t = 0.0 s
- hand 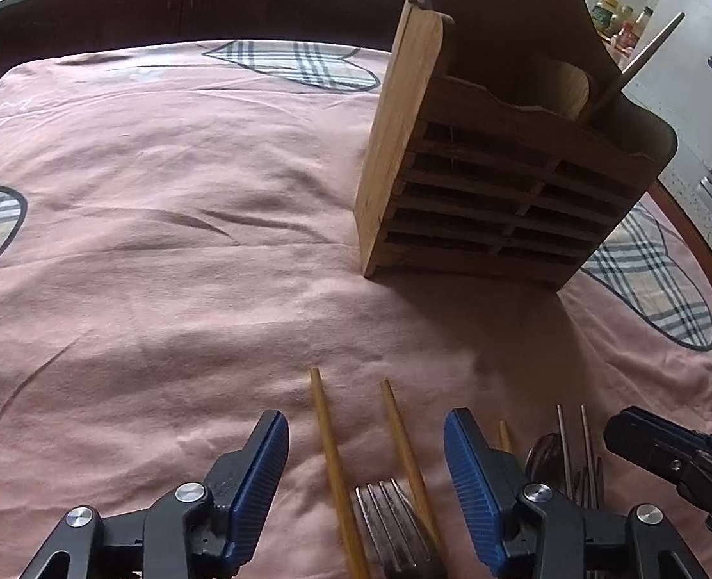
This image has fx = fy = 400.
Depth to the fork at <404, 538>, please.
approximately 0.130 m
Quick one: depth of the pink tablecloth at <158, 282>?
approximately 0.180 m
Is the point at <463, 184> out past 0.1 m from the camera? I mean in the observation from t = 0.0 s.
yes
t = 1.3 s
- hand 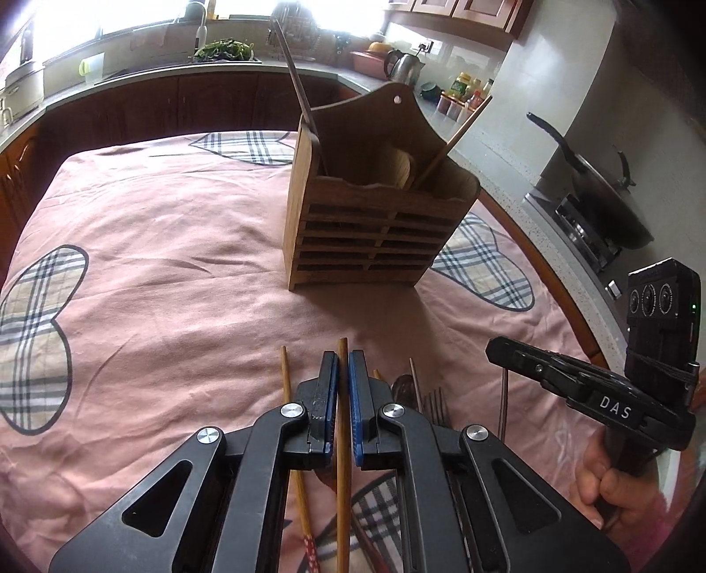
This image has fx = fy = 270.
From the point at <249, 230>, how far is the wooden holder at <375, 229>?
approximately 0.141 m
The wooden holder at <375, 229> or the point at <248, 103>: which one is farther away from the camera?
the point at <248, 103>
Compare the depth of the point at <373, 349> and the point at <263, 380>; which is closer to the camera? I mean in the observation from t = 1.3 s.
the point at <263, 380>
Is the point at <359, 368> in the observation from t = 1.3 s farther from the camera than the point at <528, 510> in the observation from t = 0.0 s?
yes
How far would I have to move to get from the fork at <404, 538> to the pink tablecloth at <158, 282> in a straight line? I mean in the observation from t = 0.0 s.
approximately 0.162 m
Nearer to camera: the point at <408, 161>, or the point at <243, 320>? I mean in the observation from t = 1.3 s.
the point at <408, 161>
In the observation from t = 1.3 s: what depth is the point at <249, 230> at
approximately 0.277 m
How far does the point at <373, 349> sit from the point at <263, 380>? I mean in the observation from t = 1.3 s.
approximately 0.095 m
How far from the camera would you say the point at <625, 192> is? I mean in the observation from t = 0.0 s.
approximately 0.177 m
